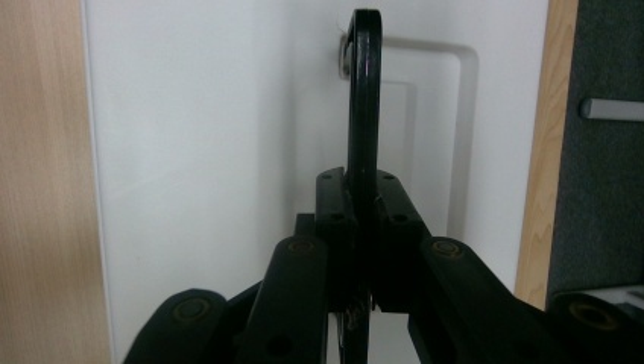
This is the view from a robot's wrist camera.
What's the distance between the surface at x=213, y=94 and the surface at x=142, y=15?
approx 7.8 centimetres
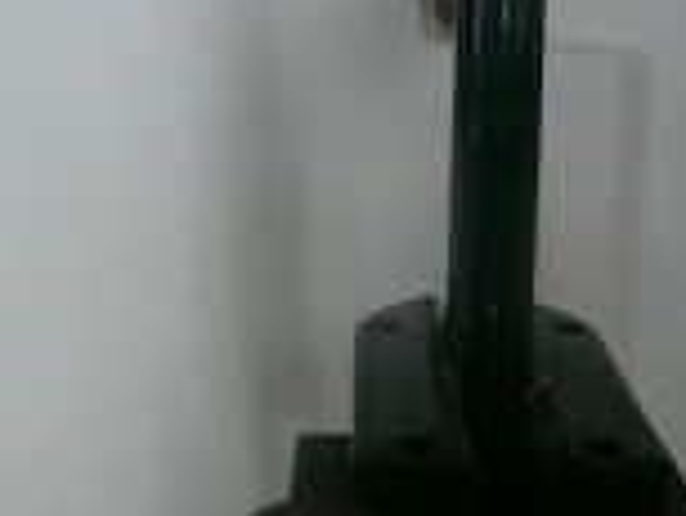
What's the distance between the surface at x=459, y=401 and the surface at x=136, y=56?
approx 23.9 centimetres
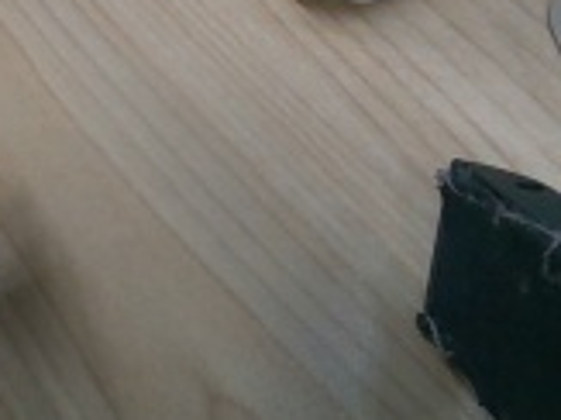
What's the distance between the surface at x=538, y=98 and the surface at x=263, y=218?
approx 5.2 centimetres
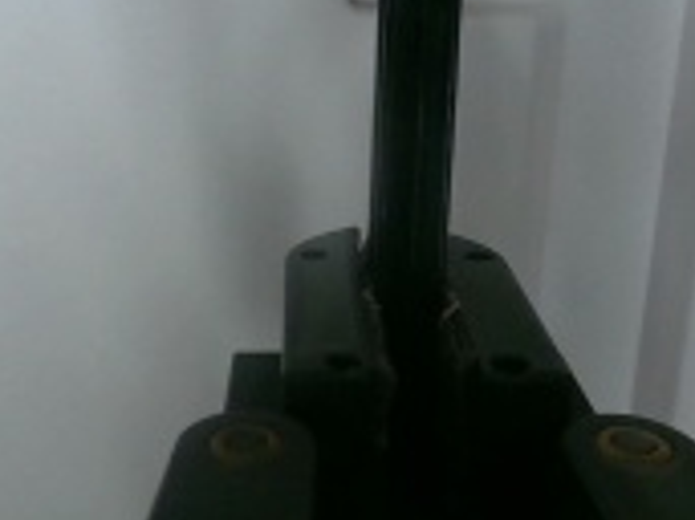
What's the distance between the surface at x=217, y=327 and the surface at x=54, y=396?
approx 3.2 centimetres
